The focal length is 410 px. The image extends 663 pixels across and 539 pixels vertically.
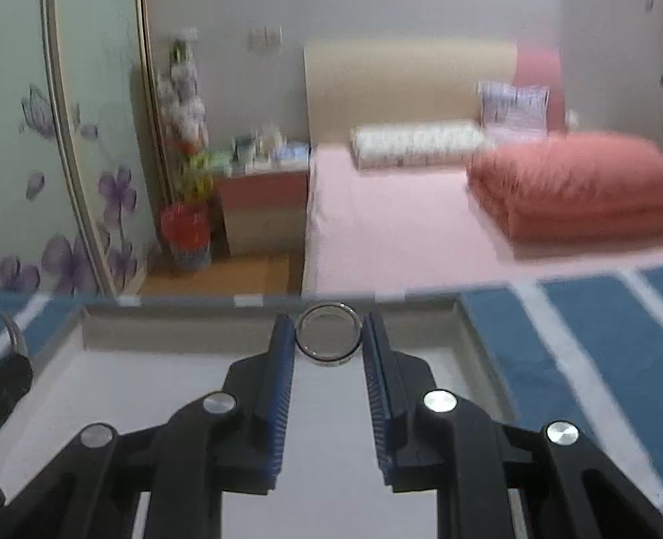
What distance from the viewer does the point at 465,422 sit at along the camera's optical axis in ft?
0.228

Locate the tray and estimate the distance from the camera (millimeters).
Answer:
(172,391), 273 millimeters

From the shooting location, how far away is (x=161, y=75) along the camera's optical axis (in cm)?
180.3

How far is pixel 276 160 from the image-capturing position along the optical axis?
1.932 m

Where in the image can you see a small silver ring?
(331, 358)

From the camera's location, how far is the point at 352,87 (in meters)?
1.938

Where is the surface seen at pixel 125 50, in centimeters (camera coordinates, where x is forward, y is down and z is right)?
(164.8, -107.9, -105.1)

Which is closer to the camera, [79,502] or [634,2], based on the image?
[79,502]

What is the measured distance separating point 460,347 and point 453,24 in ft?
7.019

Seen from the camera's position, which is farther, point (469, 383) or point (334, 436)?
point (469, 383)

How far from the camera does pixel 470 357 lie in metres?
0.267

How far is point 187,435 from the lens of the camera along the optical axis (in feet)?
0.216

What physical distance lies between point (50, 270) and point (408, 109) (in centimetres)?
182.6

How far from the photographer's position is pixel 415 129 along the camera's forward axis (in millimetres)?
1949

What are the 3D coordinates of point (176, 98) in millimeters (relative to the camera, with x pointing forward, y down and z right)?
(1822, -846, -788)

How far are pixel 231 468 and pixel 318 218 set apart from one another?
1296mm

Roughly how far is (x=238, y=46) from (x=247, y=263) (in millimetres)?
1154

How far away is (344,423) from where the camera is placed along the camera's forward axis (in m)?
0.244

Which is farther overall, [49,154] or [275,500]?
[49,154]
